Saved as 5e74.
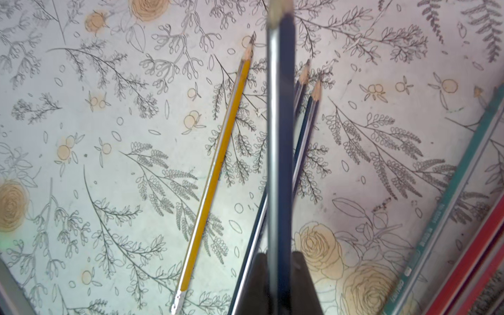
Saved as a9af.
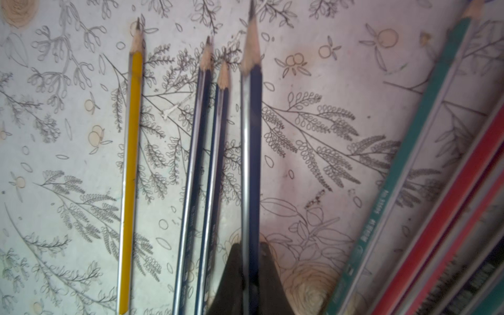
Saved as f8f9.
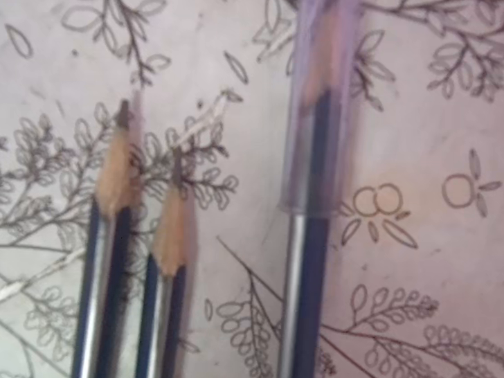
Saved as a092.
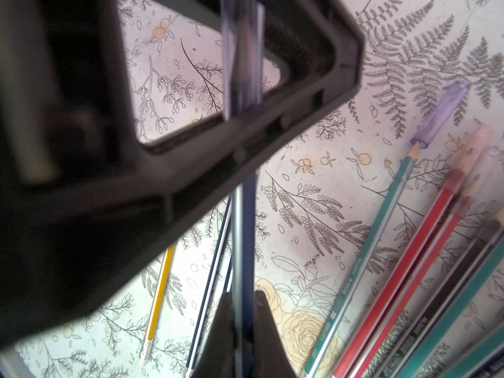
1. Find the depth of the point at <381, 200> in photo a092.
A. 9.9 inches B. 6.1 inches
B.
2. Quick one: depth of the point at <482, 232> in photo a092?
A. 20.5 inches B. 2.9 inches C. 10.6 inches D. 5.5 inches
D.
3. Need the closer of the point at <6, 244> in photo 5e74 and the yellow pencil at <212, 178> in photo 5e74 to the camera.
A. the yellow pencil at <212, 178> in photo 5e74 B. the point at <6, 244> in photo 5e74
A.
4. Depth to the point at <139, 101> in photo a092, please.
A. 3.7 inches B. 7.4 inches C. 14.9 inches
B.
